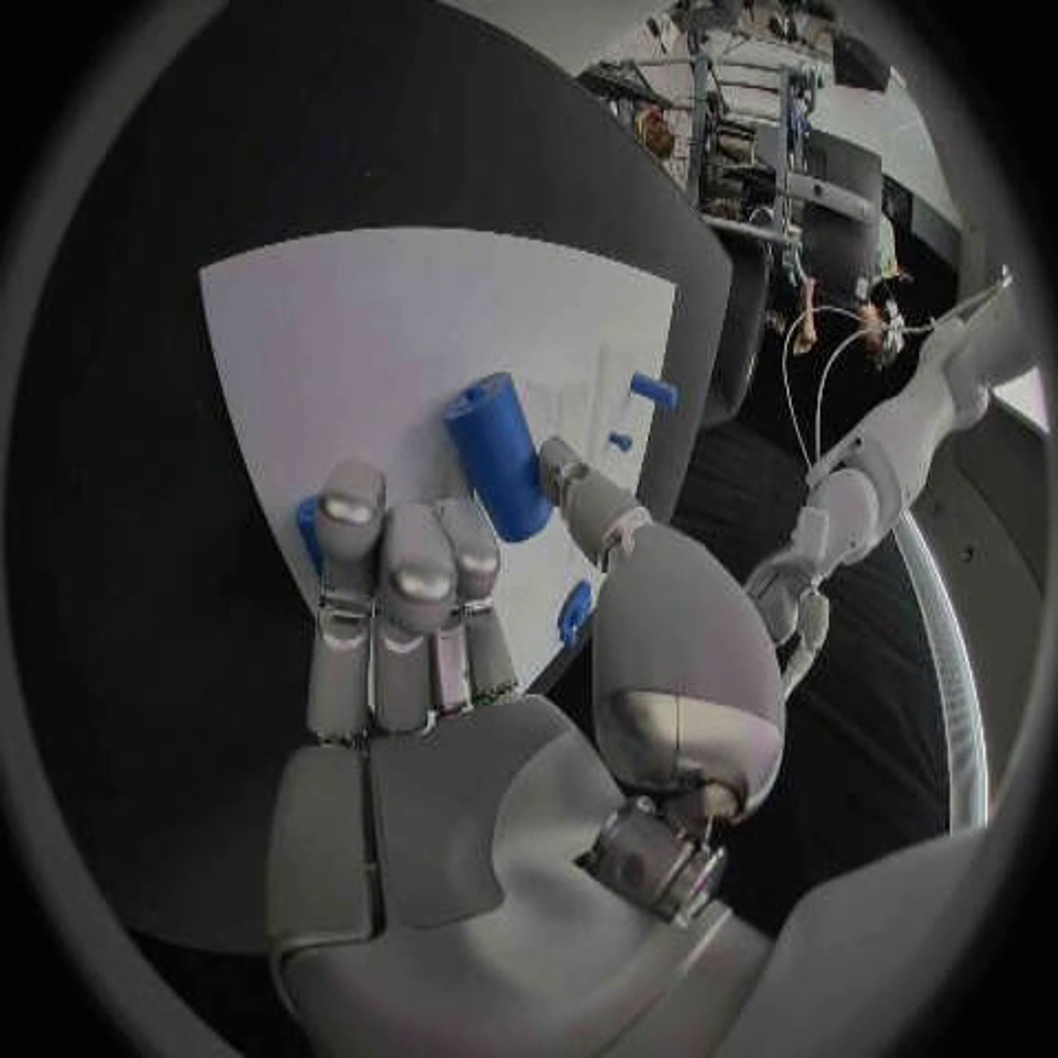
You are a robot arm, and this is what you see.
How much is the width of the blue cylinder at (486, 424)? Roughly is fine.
3 centimeters
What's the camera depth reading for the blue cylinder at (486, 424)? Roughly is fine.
12 centimeters
